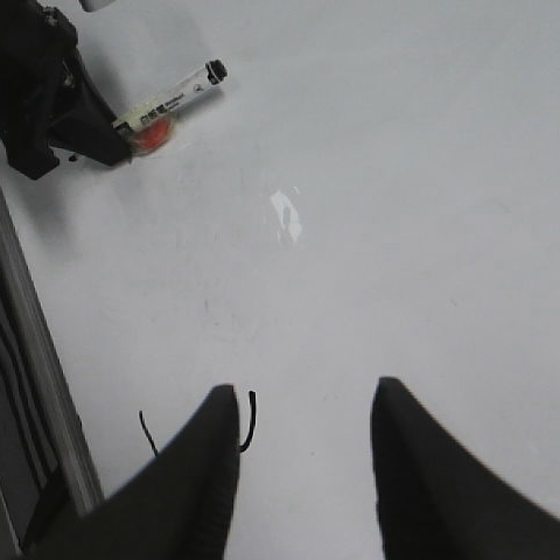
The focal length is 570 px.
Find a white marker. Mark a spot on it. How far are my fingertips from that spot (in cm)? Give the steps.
Where the fingertips would meet: pixel (314, 422), depth ≈ 11.7 cm
White marker: pixel (211, 75), depth ≈ 40.1 cm
Forward = object depth - fingertip depth = 40.1 - 11.7 = 28.4 cm
Right of the fingertips ≈ -7.0 cm
Down from the fingertips ≈ -16.6 cm
Total distance = √(forward² + right² + down²) = √(28.4² + (-7.0)² + (-16.6)²) = 33.6 cm
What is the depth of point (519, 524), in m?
0.067
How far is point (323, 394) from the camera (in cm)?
32.8
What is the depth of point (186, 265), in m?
0.384
